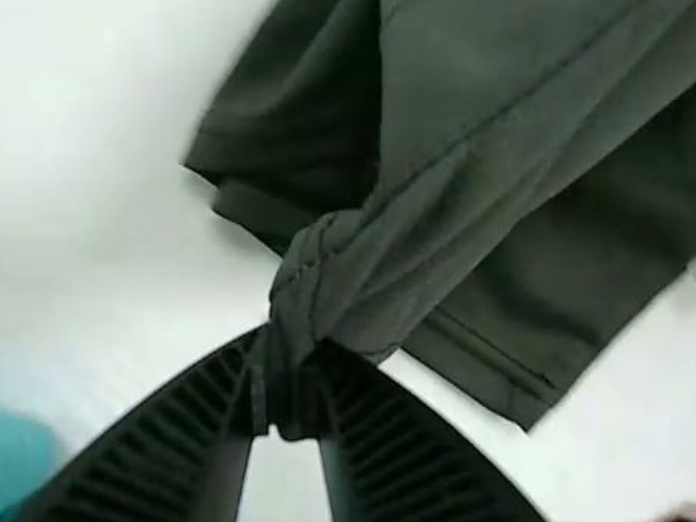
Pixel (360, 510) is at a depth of 8.9 centimeters.
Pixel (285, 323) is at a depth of 13.2 centimeters.
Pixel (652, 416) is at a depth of 24.6 centimeters.
